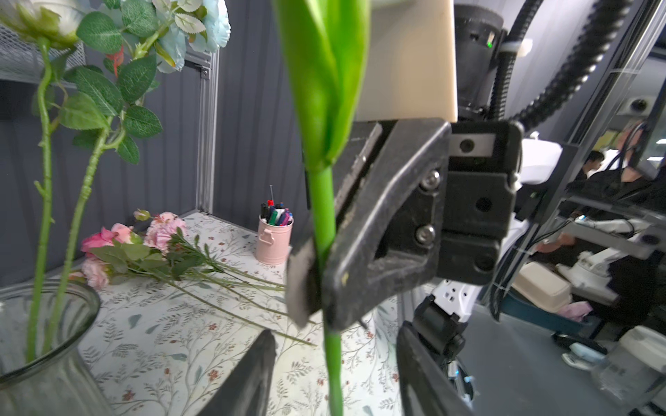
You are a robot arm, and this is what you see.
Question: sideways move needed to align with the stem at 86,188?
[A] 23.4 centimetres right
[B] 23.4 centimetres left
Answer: B

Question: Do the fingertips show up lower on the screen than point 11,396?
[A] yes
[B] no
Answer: B

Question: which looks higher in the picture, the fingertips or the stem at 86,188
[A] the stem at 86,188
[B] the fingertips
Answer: A

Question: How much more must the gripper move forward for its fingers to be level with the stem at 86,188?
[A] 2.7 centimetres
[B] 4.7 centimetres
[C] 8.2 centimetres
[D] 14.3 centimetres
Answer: D

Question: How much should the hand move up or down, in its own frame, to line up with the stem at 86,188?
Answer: 0.4 centimetres up.

